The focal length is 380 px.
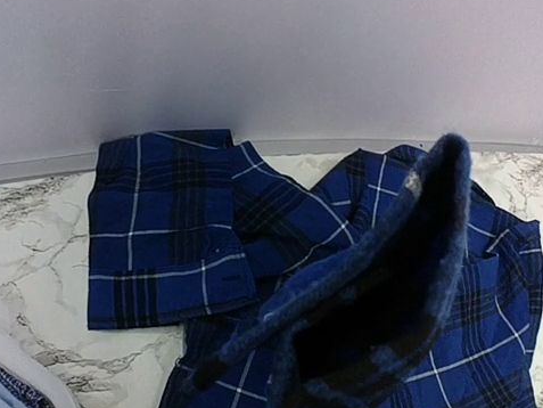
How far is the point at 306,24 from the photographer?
0.322 meters

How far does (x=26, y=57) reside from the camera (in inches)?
10.66

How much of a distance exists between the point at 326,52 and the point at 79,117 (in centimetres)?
25.5

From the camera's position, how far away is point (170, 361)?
11.80 inches

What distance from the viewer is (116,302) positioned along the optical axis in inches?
12.00

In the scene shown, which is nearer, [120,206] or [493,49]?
[120,206]

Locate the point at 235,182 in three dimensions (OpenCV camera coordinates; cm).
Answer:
(-3.7, -2.2, 39.4)

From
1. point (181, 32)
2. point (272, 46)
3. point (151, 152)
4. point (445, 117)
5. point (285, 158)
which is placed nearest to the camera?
point (181, 32)

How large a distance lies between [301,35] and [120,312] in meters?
0.293

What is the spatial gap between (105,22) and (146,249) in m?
0.199

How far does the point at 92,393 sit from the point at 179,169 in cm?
22.3

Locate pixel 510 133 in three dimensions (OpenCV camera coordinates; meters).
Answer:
(0.409, -0.127, 0.567)

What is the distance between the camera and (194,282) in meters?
0.315

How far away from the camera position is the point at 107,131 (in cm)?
37.9

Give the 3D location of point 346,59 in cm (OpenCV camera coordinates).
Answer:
(7.5, -14.7, 36.9)

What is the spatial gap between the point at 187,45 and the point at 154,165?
125 millimetres

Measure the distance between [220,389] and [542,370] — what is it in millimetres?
393

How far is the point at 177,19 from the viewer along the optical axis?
28.9cm

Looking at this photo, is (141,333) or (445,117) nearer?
(141,333)

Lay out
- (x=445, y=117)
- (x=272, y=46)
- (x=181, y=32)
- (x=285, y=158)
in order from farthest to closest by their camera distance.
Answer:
(x=445, y=117)
(x=285, y=158)
(x=272, y=46)
(x=181, y=32)

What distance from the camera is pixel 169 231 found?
340mm

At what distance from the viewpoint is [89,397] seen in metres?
0.267

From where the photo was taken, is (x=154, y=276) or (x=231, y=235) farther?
(x=231, y=235)
